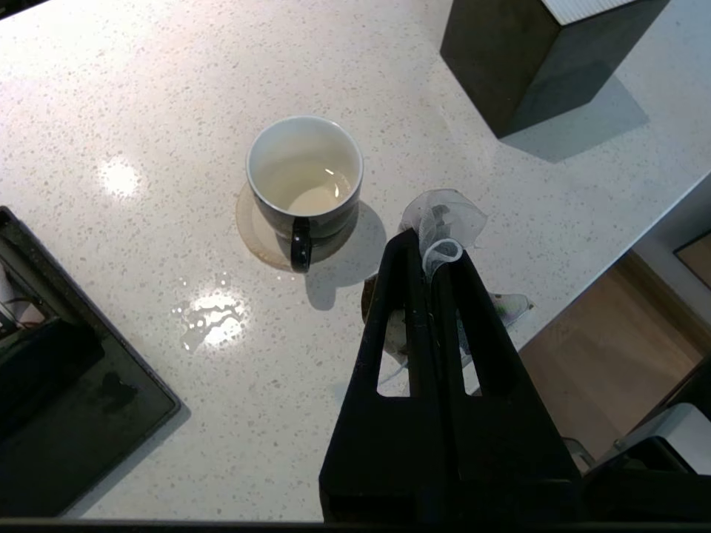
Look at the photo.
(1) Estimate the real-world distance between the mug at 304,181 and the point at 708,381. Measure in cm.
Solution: The distance from the mug at 304,181 to the point at 708,381 is 45.8 cm.
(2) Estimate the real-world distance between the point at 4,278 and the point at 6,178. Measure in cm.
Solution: The distance from the point at 4,278 to the point at 6,178 is 16.1 cm.
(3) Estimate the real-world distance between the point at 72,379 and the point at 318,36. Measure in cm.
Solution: The distance from the point at 72,379 to the point at 318,36 is 41.9 cm.
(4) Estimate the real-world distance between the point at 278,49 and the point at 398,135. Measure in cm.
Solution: The distance from the point at 278,49 to the point at 398,135 is 16.5 cm.
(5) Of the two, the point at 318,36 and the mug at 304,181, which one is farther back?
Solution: Comparing the point at 318,36 with the mug at 304,181, the object at greater depth is the point at 318,36.
